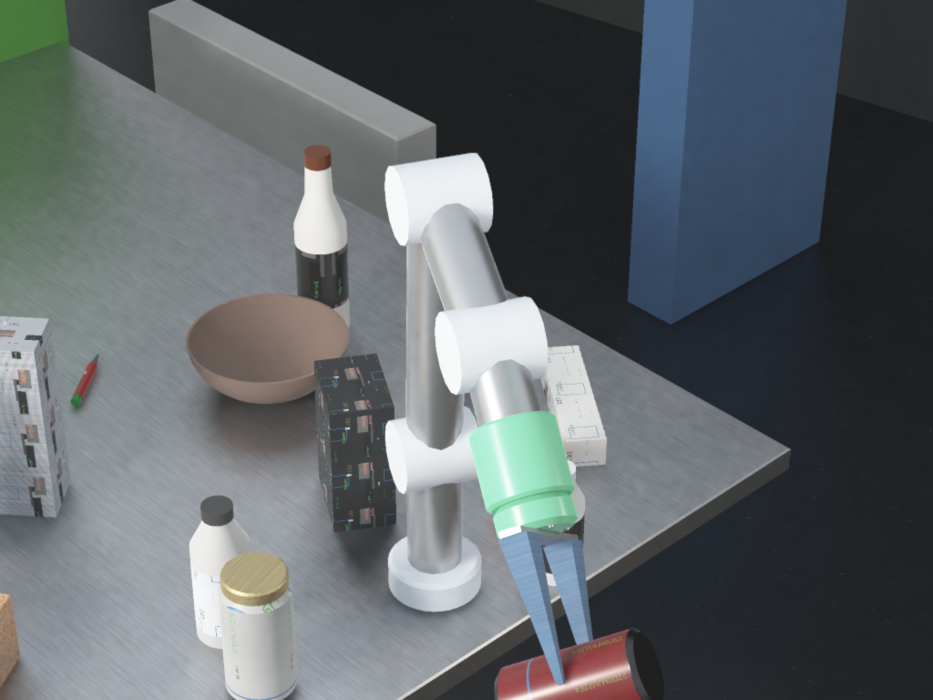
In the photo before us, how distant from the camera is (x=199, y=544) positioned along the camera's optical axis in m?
1.921

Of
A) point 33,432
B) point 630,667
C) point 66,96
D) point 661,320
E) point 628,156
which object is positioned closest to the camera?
point 630,667

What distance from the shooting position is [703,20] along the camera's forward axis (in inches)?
134.79

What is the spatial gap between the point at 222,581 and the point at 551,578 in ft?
1.184

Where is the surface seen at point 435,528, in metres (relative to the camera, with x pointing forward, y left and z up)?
(1.983, 0.029, -0.170)

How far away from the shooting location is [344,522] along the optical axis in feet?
6.944

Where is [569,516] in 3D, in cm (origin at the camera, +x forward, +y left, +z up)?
(167.1, -8.3, -13.4)

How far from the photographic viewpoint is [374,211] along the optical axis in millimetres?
3329

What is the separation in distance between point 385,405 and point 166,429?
1.085 feet

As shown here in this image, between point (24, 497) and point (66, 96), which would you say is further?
point (66, 96)

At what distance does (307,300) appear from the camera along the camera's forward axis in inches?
93.63

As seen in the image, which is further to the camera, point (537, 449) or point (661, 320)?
point (661, 320)

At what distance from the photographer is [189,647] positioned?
1977 millimetres

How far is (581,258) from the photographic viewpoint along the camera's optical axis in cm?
392.9

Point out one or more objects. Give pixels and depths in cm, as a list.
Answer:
- box (354,442): 206.3 cm

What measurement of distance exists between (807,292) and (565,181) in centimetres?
59.4

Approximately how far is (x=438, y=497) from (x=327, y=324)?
1.503ft

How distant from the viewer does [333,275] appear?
2372mm
